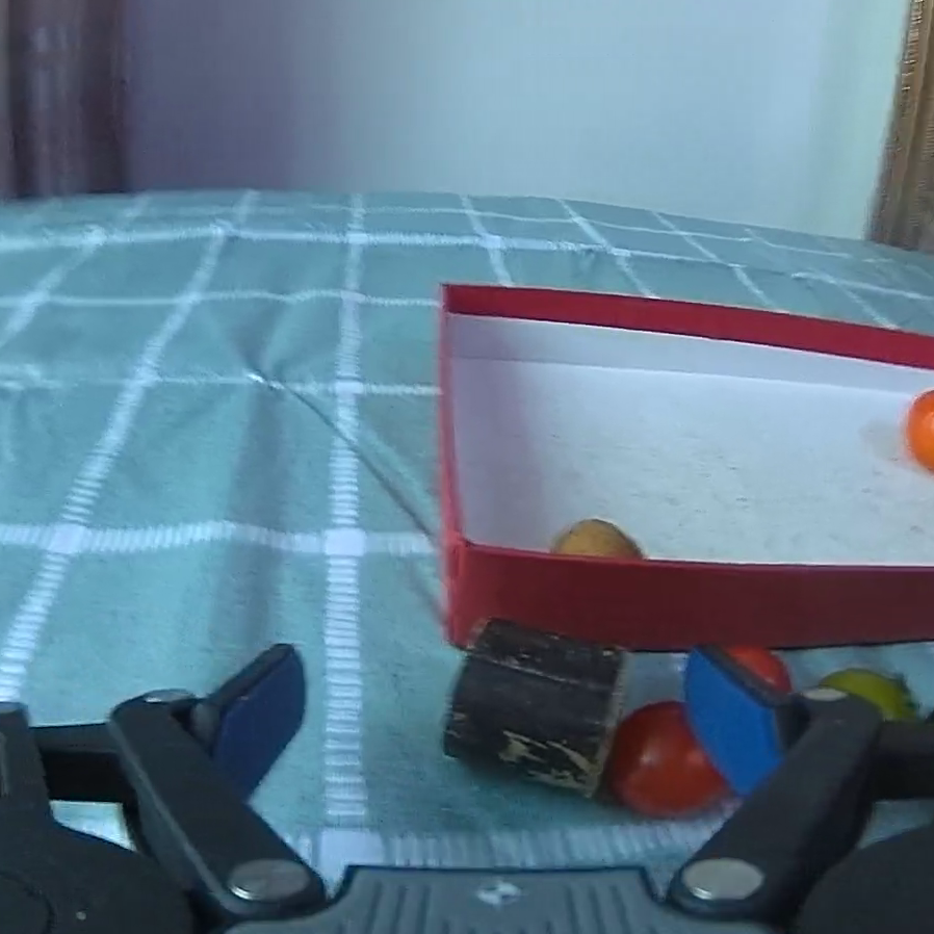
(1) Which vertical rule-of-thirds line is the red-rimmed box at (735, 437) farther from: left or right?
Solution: left
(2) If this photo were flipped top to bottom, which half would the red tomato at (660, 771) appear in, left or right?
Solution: right
